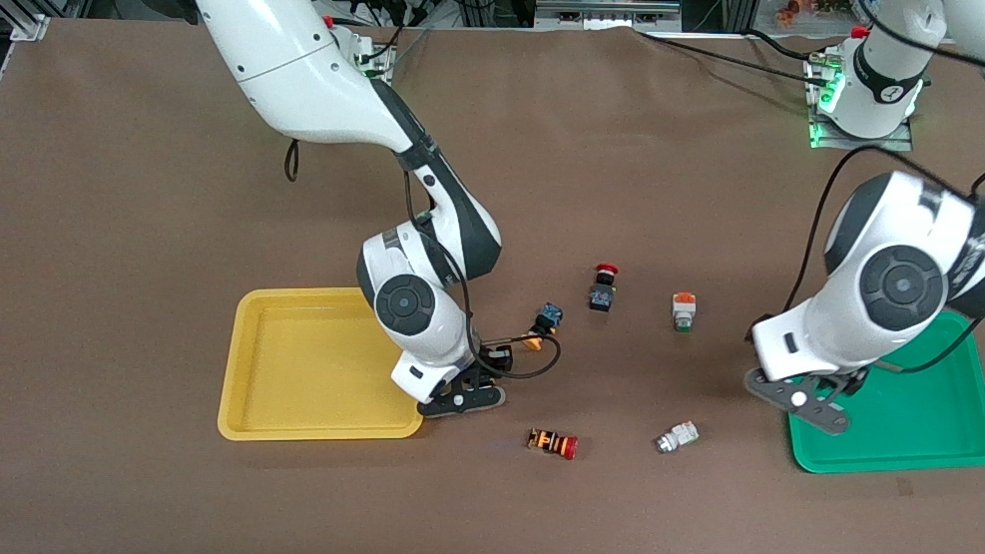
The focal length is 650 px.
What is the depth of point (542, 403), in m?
1.085
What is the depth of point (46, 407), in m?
1.080
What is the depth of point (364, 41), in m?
1.288
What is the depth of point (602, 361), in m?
1.105
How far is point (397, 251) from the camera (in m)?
0.787
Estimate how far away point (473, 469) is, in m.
1.047
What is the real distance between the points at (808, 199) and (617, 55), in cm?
47.7
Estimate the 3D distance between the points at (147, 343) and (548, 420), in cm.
70.5
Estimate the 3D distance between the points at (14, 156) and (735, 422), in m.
1.431
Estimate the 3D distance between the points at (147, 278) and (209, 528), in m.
0.472
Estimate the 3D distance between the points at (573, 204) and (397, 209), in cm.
32.5
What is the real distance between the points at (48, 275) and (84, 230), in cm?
10.0
